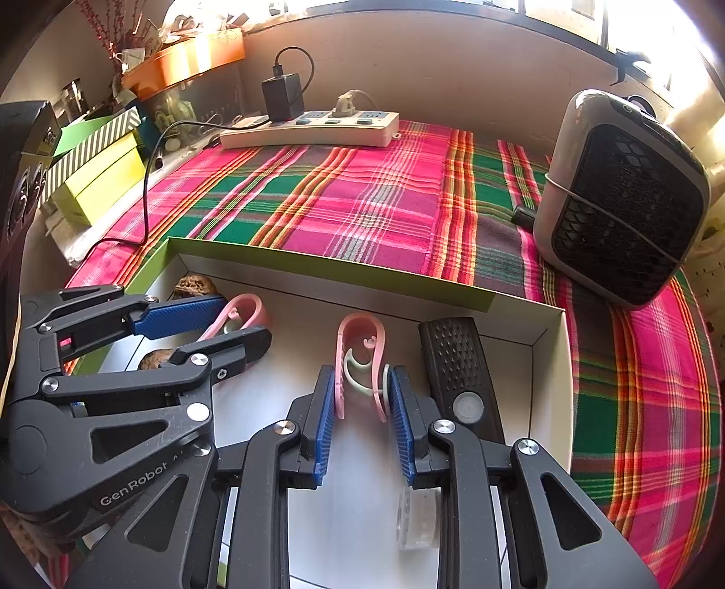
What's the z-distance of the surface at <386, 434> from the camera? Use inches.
That's 4.5 in.
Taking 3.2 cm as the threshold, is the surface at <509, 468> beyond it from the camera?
yep
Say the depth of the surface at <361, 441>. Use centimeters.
Estimated at 11.2 cm.
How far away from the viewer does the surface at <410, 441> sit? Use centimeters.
Close to 7.4 cm.
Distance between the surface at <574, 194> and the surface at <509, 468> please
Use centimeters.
Close to 14.7 cm.
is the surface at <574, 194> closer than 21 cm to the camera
yep
